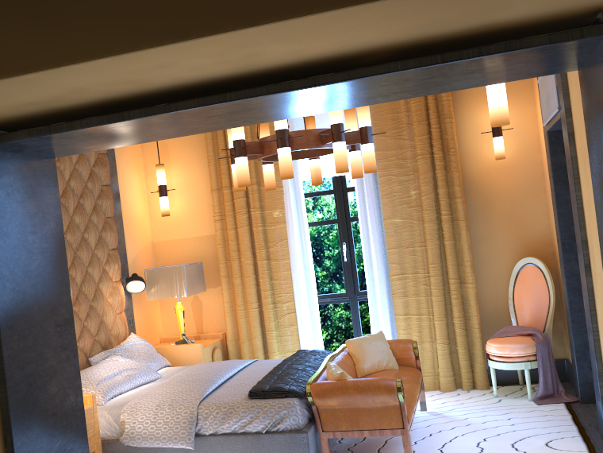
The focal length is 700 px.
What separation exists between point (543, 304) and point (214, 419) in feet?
10.3

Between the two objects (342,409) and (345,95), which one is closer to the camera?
(345,95)

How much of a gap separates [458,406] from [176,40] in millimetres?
4638

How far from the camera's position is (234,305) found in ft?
22.9

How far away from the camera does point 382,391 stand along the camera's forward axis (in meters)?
4.45

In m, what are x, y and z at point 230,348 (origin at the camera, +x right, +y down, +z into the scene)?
(-0.71, 1.21, 6.94)

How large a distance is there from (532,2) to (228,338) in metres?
5.26

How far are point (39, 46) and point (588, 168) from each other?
129 inches

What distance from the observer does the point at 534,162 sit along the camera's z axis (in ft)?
21.3

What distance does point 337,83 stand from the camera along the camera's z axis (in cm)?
257

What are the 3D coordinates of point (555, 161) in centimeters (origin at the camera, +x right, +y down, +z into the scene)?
(200, -51, 567)

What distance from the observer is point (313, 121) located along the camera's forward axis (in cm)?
546

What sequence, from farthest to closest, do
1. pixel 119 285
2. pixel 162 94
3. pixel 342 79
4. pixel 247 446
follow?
pixel 119 285
pixel 247 446
pixel 162 94
pixel 342 79

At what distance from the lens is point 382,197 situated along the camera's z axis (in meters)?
6.64

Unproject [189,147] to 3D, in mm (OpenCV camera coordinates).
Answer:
(-1161, -815, 7221)

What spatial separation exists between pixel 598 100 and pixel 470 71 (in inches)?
18.2

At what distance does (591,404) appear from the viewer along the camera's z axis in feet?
18.4

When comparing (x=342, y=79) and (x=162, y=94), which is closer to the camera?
(x=342, y=79)

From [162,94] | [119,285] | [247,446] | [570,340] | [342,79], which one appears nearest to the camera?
[342,79]

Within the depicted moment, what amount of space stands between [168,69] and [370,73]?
715mm

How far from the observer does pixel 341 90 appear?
107 inches

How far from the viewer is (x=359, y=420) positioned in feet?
14.9

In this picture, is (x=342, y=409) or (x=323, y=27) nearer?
(x=323, y=27)
